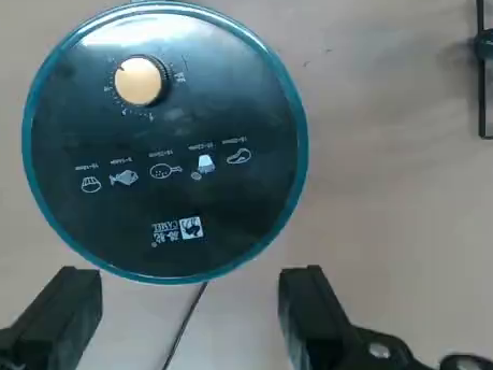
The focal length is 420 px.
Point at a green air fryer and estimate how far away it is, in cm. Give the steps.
Location: (164, 140)
Opposite edges: (62, 39), (267, 245)
Size in pixels = √((267 - 62)² + (245 - 39)²) = 291 px
Real size ≈ 20.9 cm
Distance from the camera = focal length × real size / size in pixels = 420 × 20.9 / 291 = 30.2 cm
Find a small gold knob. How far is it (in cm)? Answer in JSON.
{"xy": [139, 81], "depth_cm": 27.1}
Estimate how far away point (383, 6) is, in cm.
52.1
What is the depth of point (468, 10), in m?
0.516
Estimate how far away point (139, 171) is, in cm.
30.3
